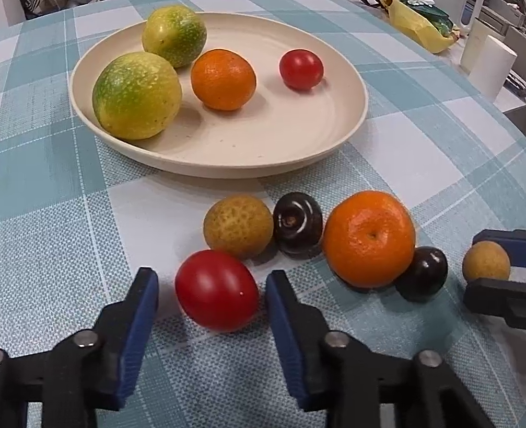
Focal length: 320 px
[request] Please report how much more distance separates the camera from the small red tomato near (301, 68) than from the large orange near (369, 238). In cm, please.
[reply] Looks like 8.3 centimetres.
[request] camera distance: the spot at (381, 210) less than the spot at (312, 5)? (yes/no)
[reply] Yes
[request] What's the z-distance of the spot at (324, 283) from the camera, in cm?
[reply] 14.2 centimetres, roughly.
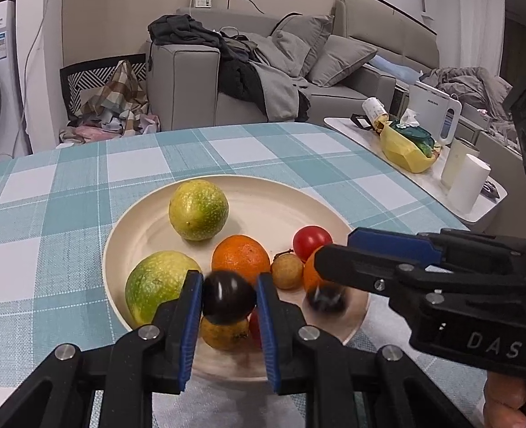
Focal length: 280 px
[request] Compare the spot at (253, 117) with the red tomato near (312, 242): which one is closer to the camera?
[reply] Going with the red tomato near (312, 242).
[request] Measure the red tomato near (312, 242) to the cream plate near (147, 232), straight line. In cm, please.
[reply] Roughly 13.3 centimetres in a straight line.
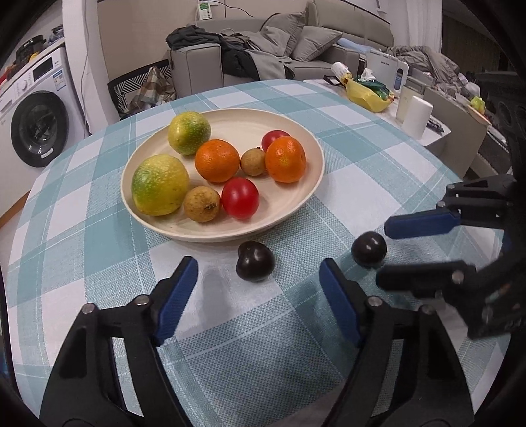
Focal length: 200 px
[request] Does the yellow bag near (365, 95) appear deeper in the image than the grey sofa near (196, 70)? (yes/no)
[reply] No
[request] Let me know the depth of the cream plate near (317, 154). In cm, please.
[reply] Close to 18.0 centimetres.
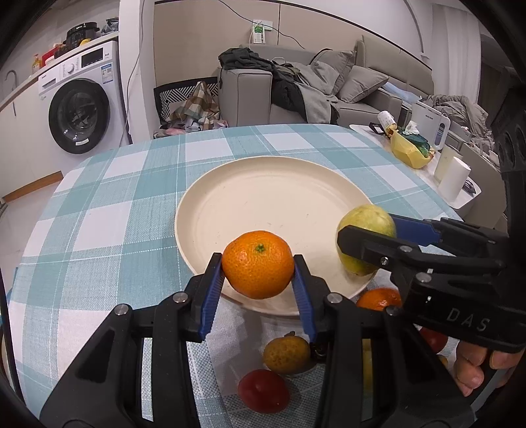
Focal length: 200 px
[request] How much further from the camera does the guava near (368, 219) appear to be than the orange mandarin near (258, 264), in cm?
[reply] Depth difference is 2.2 centimetres.
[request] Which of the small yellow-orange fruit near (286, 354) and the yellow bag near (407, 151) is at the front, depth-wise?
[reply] That's the small yellow-orange fruit.
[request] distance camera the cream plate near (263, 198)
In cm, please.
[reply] It's roughly 22.5 centimetres from the lens.
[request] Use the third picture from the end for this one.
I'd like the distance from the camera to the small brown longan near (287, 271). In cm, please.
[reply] Approximately 18.8 centimetres.
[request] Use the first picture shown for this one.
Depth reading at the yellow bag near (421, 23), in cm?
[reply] I'd estimate 54.1 centimetres.
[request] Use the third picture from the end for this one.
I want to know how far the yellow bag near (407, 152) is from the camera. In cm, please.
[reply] Somewhere near 61.5 centimetres.
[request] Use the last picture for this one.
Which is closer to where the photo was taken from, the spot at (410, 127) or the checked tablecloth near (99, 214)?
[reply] The checked tablecloth near (99, 214) sits closer.
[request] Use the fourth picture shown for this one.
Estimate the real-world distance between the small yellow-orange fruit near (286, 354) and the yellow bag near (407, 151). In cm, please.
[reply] About 67.6 centimetres.
